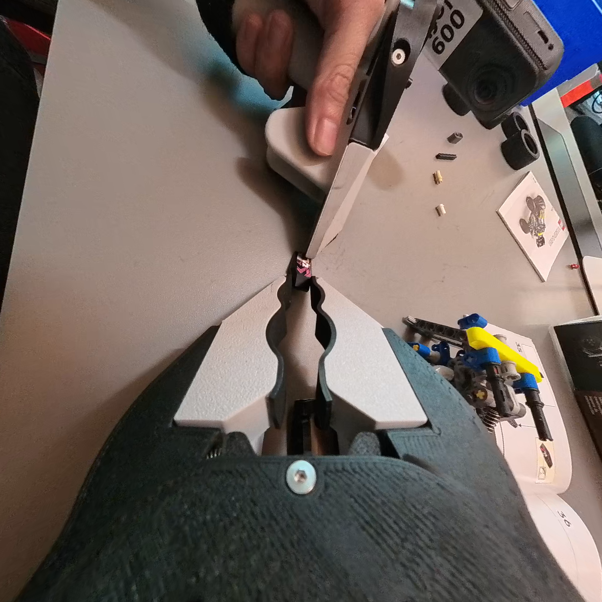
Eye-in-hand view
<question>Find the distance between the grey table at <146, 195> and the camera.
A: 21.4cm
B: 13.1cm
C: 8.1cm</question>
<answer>B</answer>
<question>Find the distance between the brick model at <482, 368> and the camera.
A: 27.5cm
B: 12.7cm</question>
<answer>B</answer>
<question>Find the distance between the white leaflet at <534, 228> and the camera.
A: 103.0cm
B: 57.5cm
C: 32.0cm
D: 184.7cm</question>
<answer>C</answer>
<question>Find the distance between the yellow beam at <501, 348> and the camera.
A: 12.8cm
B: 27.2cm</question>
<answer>A</answer>
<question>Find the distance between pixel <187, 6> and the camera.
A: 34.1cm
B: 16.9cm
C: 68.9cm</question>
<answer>B</answer>
